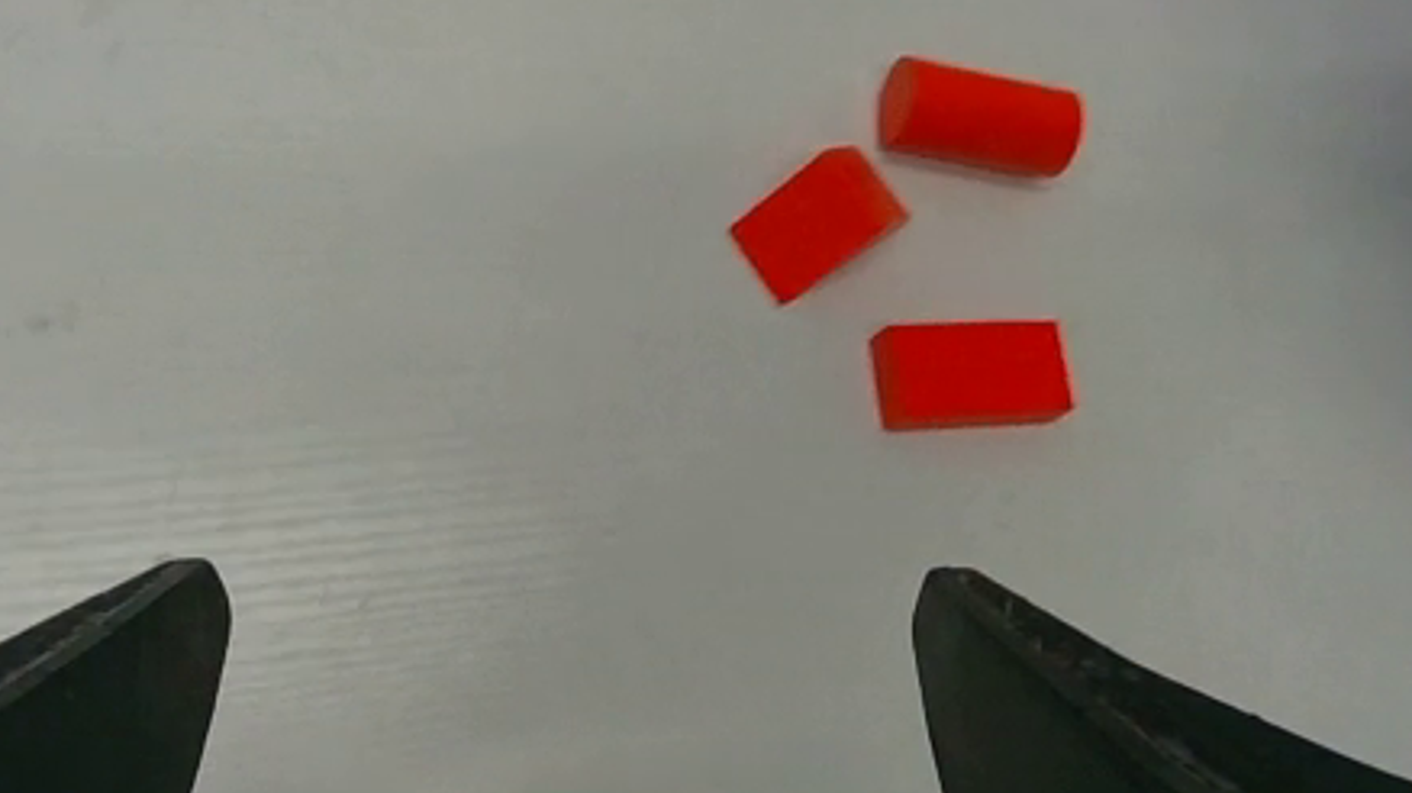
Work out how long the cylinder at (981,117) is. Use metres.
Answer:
about 0.06 m
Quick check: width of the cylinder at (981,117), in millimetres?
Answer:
about 24 mm
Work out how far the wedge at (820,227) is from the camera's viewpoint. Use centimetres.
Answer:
about 33 cm
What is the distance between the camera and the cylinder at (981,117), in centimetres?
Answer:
about 33 cm
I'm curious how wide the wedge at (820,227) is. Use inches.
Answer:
about 1 in
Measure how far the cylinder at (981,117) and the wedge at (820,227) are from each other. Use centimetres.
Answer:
about 5 cm
